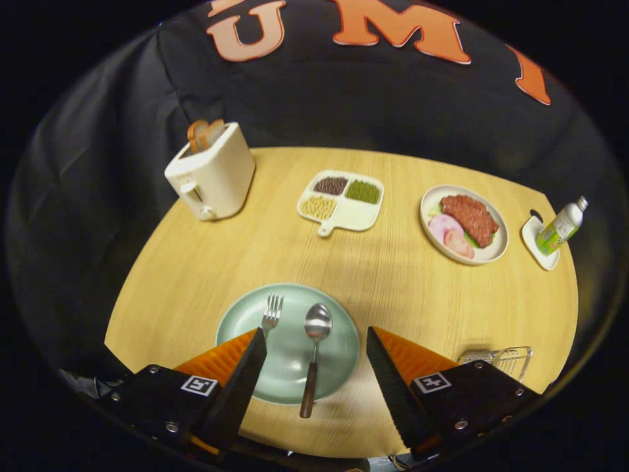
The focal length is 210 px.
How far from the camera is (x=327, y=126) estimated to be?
0.628 m

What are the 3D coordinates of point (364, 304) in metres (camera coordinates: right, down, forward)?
(0.077, 0.119, 0.305)

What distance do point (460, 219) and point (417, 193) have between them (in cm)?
12.7

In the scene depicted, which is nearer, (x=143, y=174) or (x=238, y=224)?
(x=238, y=224)

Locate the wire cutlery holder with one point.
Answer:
(504, 359)

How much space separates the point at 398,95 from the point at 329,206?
43.0cm

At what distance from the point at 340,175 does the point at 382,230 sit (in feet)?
0.672

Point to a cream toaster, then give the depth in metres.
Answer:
[210, 176], 0.350 metres

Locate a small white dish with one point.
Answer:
[536, 246]

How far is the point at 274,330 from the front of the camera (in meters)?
0.284

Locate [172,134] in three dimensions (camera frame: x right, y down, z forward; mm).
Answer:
(-610, -511, 675)

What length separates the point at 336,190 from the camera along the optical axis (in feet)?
1.507

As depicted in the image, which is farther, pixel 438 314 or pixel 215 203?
pixel 215 203

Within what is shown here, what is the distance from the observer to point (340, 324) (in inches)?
10.87

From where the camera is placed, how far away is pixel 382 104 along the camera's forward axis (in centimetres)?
48.2

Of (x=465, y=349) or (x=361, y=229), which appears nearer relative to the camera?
(x=465, y=349)

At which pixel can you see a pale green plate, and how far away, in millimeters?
(337,354), 251 millimeters

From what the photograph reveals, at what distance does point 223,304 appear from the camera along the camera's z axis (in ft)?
1.072

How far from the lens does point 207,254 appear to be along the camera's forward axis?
40.1cm

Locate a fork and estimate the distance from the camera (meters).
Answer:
(270, 313), 0.298 meters

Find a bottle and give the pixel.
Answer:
(559, 227)

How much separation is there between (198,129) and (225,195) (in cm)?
18.0

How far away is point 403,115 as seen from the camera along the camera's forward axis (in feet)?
1.598
